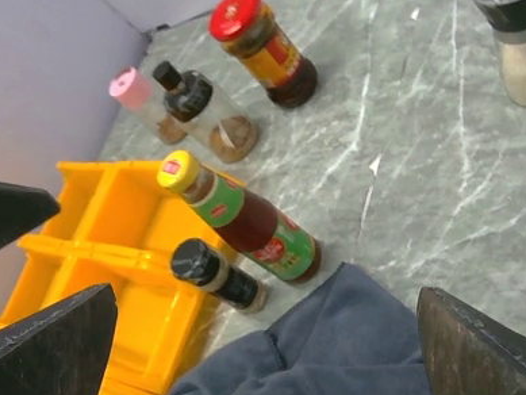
(1) How far do the arm's fingertips sit from the yellow-capped sauce bottle at (x=258, y=230)? Roughly is fine. Use a full sentence.
Solution: Distance from the claw tips to the yellow-capped sauce bottle at (x=258, y=230) is estimated at 12 in.
(2) State the distance between the gripper fingertips and the black-capped jar at (x=198, y=264). Roughly is fine. Reply in plain English.
Solution: Distance from the fingertips to the black-capped jar at (x=198, y=264): 13 in.
